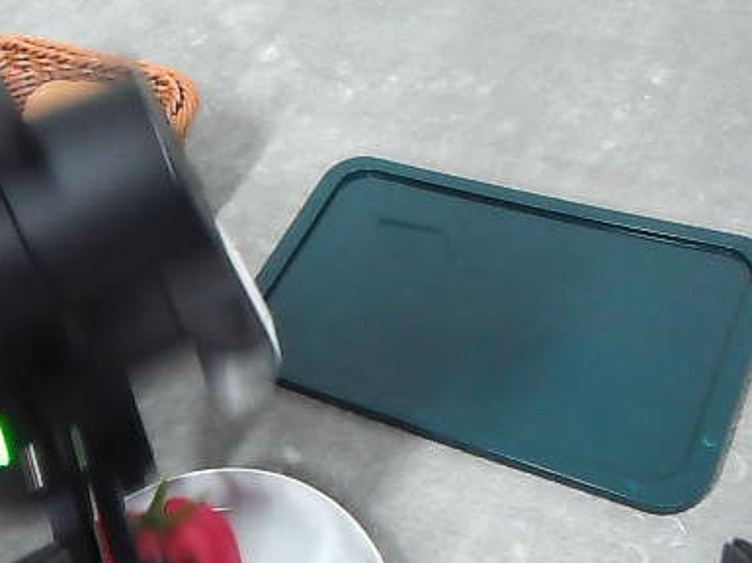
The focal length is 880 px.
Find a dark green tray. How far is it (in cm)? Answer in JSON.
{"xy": [571, 343], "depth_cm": 44.8}
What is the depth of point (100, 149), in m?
0.231
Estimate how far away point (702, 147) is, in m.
0.509
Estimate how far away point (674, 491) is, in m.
0.393
